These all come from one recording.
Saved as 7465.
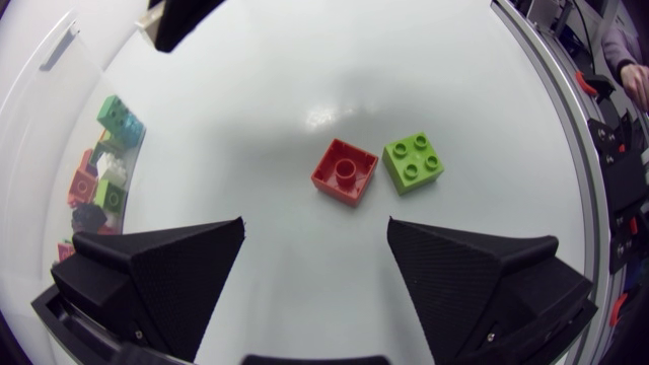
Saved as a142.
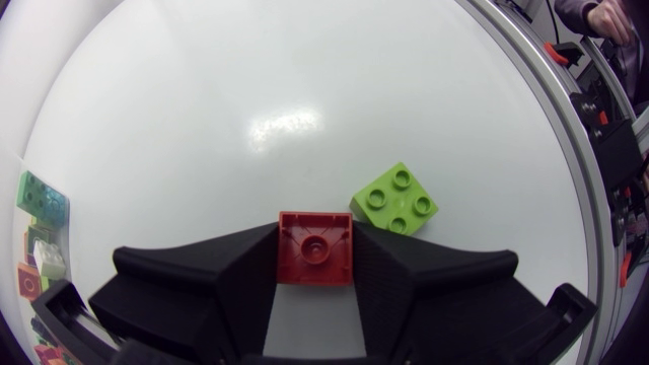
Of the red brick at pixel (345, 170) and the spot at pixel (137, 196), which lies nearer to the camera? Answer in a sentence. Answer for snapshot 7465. Comparing the red brick at pixel (345, 170) with the spot at pixel (137, 196), the nearer to the camera is the red brick at pixel (345, 170).
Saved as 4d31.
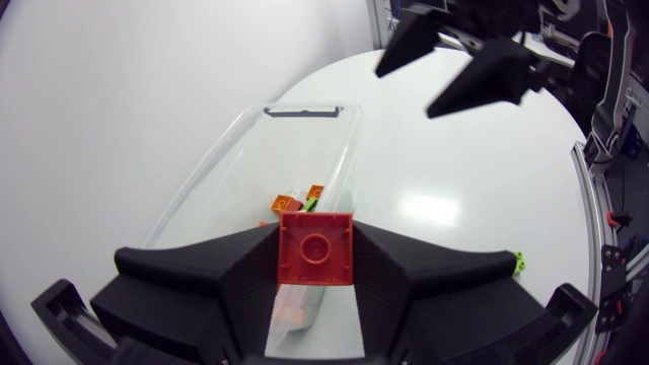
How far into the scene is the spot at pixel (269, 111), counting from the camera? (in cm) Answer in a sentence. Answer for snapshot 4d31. Seen from the camera, the spot at pixel (269, 111) lies at a depth of 33.6 centimetres.
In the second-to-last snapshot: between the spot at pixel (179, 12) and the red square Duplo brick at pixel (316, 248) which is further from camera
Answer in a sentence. Checking the spot at pixel (179, 12) against the red square Duplo brick at pixel (316, 248), the farther from the camera turns out to be the spot at pixel (179, 12).
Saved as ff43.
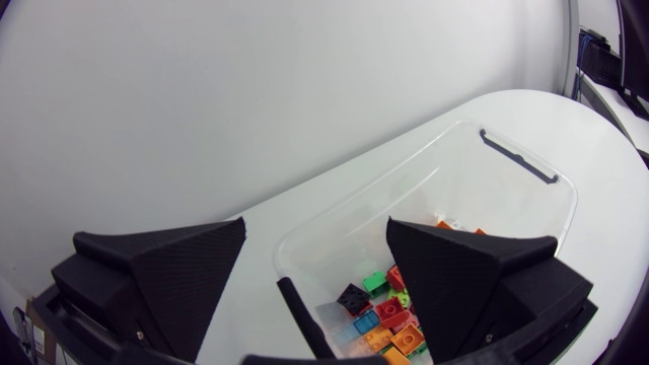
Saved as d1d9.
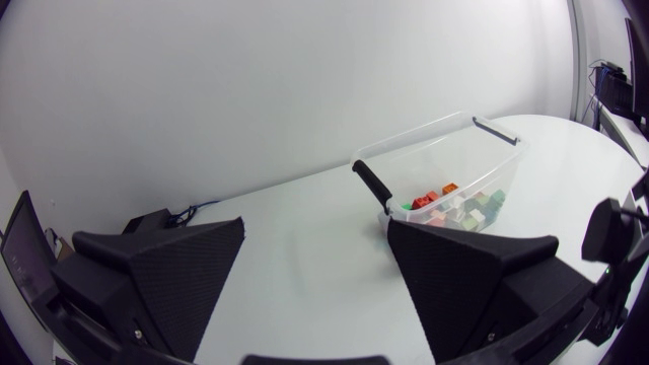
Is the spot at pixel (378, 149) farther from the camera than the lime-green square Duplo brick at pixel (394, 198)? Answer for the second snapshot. Yes.
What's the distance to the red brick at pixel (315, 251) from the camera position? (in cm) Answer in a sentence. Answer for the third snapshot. The red brick at pixel (315, 251) is at a depth of 9.5 centimetres.
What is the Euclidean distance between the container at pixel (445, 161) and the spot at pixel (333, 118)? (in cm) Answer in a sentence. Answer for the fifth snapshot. The vector from the container at pixel (445, 161) to the spot at pixel (333, 118) has a length of 33.1 centimetres.
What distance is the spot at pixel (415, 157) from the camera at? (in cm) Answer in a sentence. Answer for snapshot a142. From the lens, the spot at pixel (415, 157) is about 13.1 centimetres away.
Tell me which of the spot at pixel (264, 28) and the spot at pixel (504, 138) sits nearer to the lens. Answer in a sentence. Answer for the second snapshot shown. Weighing the spot at pixel (264, 28) against the spot at pixel (504, 138) for camera distance, the nearer is the spot at pixel (504, 138).
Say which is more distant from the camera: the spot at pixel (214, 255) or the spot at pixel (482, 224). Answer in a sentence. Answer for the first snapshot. Of the spot at pixel (214, 255) and the spot at pixel (482, 224), the one farther from the camera is the spot at pixel (482, 224).
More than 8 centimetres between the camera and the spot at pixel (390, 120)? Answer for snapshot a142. Yes.
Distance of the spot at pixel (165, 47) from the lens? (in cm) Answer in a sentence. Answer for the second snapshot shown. The distance between the lens and the spot at pixel (165, 47) is 19.6 centimetres.
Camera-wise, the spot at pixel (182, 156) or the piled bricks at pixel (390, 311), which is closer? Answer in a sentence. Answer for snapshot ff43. Between the spot at pixel (182, 156) and the piled bricks at pixel (390, 311), the one that comes first in depth is the piled bricks at pixel (390, 311).
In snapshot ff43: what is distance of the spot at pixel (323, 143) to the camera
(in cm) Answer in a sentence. The spot at pixel (323, 143) lies at roughly 49.1 centimetres from the camera.
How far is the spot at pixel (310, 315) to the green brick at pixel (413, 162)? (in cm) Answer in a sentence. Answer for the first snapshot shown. The estimated distance from the green brick at pixel (413, 162) to the spot at pixel (310, 315) is 11.9 centimetres.
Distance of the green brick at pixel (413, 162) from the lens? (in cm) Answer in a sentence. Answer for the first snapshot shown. The distance between the lens and the green brick at pixel (413, 162) is 13.6 centimetres.
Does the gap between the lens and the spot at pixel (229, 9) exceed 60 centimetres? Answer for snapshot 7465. No.
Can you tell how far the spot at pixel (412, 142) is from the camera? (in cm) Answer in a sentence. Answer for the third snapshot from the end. The depth of the spot at pixel (412, 142) is 44.8 centimetres.
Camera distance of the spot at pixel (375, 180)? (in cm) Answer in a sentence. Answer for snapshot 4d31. Seen from the camera, the spot at pixel (375, 180) lies at a depth of 40.8 centimetres.
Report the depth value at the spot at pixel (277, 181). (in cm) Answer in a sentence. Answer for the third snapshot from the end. The estimated depth of the spot at pixel (277, 181) from the camera is 41.0 centimetres.
